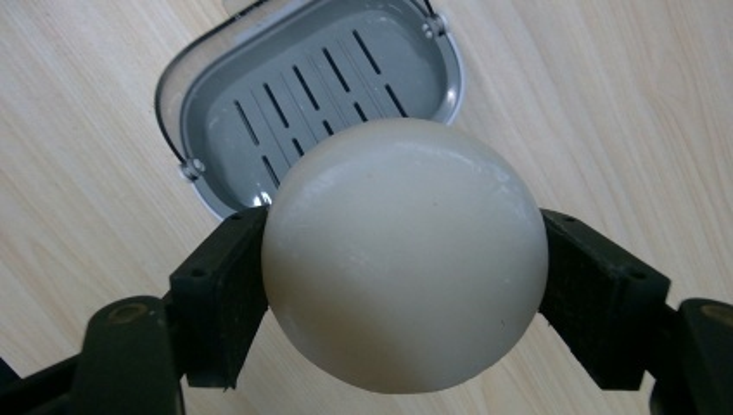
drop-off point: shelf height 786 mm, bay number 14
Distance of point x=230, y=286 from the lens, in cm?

7.0 cm

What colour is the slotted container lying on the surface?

The slotted container is grey.

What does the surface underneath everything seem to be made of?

Light wood or wood-effect laminate

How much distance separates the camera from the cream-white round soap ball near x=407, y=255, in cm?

7.7 cm

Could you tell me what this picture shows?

Two black gripper jaws hold a smooth, off-white round object above a pale wood-grain surface, with a grey slotted tray with a handle lying behind it.

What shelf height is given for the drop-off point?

786 mm

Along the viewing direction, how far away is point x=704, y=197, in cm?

23.0 cm

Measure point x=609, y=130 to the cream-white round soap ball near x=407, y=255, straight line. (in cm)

20.3 cm

